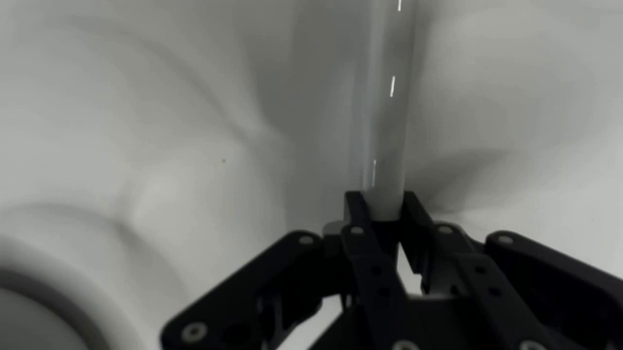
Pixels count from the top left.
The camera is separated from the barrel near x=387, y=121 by 14.9 centimeters.
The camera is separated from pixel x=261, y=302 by 9.3 centimeters.
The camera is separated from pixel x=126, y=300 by 21.6 centimeters.
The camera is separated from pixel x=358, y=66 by 15.6 centimeters.
